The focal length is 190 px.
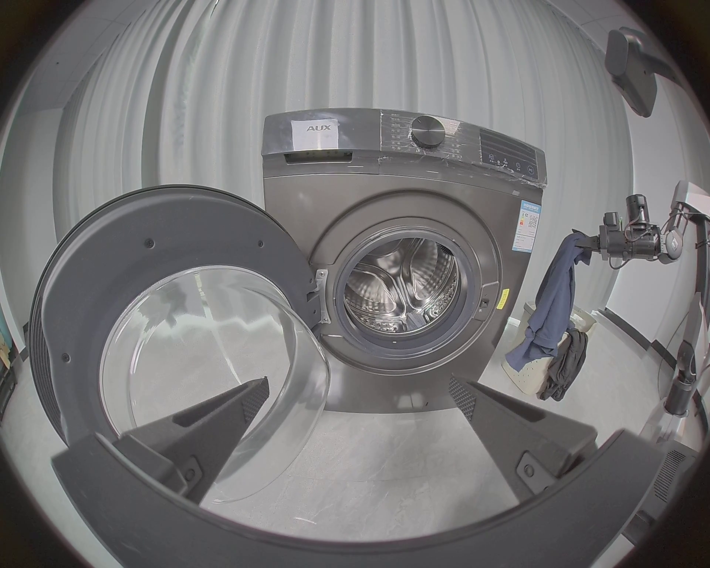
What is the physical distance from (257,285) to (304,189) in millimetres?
196

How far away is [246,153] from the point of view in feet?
2.221

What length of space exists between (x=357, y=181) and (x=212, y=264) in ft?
0.859

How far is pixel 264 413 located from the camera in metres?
0.292

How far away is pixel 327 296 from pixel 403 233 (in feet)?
0.682

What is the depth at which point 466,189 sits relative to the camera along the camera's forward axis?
1.000ft

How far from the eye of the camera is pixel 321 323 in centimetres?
45.1

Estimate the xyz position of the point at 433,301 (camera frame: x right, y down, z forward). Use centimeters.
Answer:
(31.5, 7.0, 72.8)

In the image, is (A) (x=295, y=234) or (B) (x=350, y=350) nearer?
(A) (x=295, y=234)

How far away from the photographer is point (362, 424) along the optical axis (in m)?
0.571

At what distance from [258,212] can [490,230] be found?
42.1 cm

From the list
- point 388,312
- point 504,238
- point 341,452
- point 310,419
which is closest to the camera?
point 310,419

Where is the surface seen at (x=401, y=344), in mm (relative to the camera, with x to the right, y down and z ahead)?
(127, 166, 500)

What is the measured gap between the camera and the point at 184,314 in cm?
15.6

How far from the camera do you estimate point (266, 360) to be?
0.282 meters

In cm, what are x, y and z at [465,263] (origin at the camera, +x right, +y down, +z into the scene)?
(23.6, -4.4, 37.1)

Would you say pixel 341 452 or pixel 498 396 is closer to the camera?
pixel 498 396

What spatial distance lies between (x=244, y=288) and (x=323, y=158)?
253 mm

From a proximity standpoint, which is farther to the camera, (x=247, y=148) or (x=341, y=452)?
(x=247, y=148)

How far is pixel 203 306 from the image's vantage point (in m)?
0.177

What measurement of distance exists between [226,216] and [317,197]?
0.606 feet

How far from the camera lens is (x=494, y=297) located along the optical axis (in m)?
0.401

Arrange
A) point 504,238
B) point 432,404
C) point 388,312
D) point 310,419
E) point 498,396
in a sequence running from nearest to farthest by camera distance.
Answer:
point 498,396
point 310,419
point 504,238
point 432,404
point 388,312
